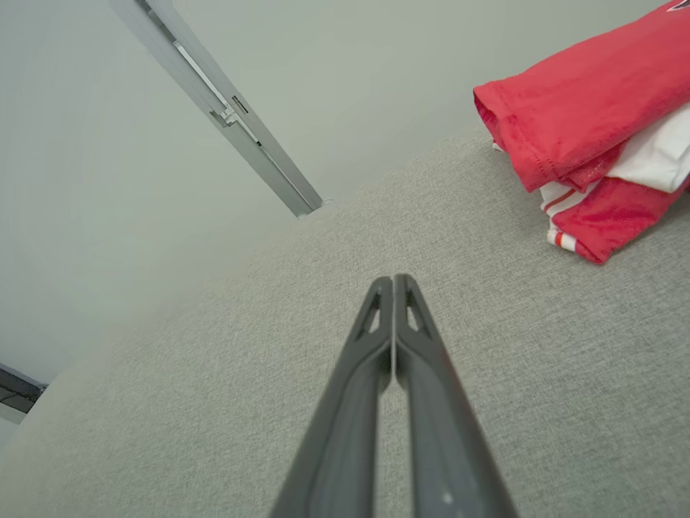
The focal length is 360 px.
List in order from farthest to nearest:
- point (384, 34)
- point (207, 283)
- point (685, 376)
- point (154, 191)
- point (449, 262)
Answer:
point (154, 191), point (384, 34), point (207, 283), point (449, 262), point (685, 376)

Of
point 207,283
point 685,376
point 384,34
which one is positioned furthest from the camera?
point 384,34

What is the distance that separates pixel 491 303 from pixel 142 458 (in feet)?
0.950

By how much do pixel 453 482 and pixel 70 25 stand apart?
0.832 meters

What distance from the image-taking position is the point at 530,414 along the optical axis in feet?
0.492

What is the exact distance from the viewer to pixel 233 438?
0.243 m

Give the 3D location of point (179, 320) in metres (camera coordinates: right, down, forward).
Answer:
(-0.193, 0.072, 0.433)

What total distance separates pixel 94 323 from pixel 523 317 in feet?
3.720

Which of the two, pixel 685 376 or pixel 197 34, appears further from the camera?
pixel 197 34

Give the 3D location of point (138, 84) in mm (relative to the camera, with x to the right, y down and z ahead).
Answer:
(-367, -311, 654)

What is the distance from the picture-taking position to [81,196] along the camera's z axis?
78.2cm

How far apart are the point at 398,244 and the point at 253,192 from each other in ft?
1.870

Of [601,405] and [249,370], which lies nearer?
[601,405]

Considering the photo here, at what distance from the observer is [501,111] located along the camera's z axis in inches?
8.90

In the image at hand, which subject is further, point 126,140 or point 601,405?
point 126,140

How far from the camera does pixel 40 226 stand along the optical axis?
2.709 feet

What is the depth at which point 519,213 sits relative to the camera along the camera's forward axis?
231mm

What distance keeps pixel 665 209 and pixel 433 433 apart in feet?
0.608

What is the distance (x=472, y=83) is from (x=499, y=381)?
640 mm

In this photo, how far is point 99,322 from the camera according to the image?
1.004 meters

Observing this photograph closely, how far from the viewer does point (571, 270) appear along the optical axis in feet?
0.595

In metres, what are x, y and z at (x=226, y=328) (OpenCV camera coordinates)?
(-0.112, 0.066, 0.349)

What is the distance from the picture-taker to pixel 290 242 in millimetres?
408
